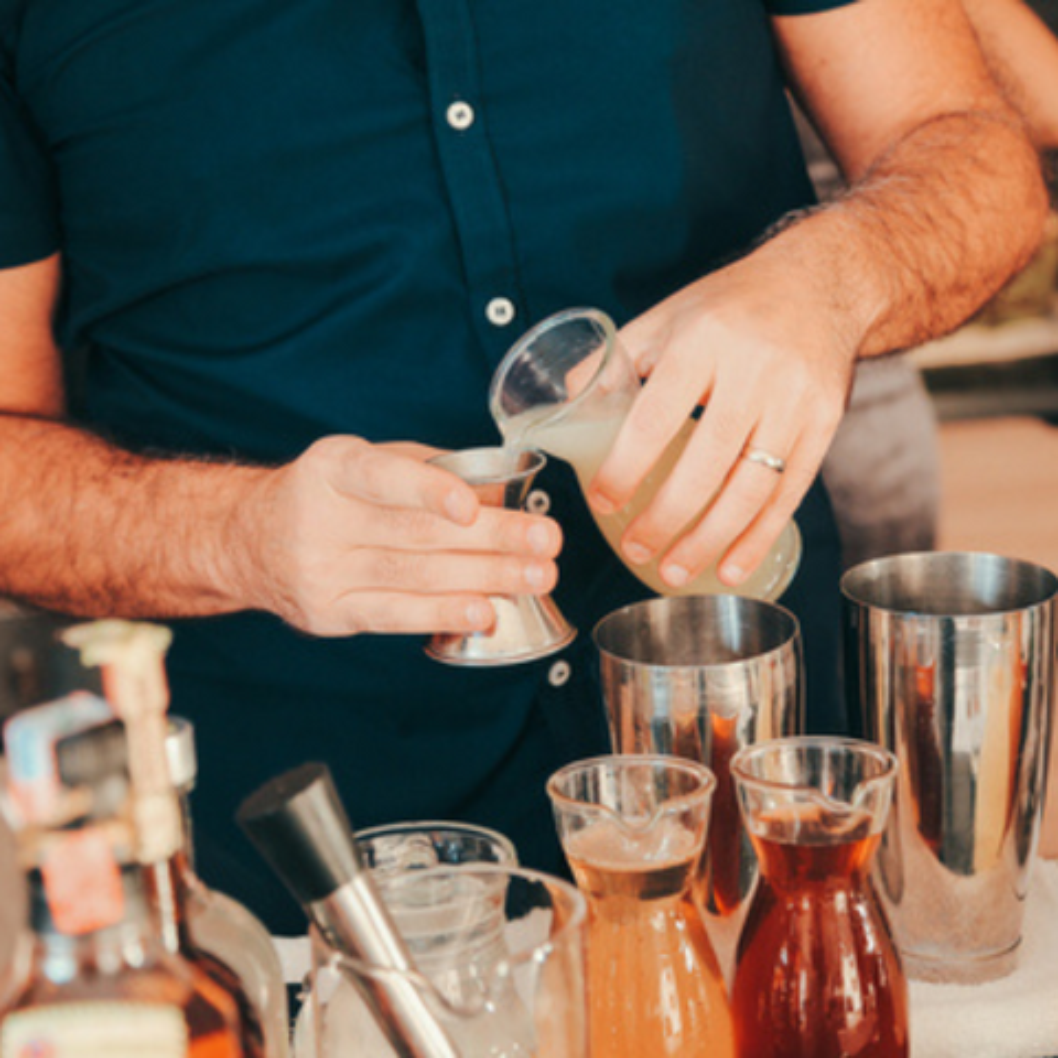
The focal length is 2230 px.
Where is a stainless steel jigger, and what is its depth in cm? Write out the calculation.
Position in the image: (512, 611)
Endpoints: (494, 448), (508, 664)
Apparent size = √((508 − 494)² + (664 − 448)²) = 216 px
Physical size ≈ 7.6 cm
Distance = focal length × physical size / apparent size = 2230 × 7.6 / 216 = 78.5 cm
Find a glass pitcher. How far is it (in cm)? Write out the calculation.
Position in the image: (585, 426)
Endpoints: (521, 340), (757, 598)
Apparent size = √((757 − 521)² + (598 − 340)²) = 350 px
Physical size ≈ 12.8 cm
Distance = focal length × physical size / apparent size = 2230 × 12.8 / 350 = 81.6 cm
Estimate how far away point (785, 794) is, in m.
0.664
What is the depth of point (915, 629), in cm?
74.3
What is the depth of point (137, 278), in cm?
99.5
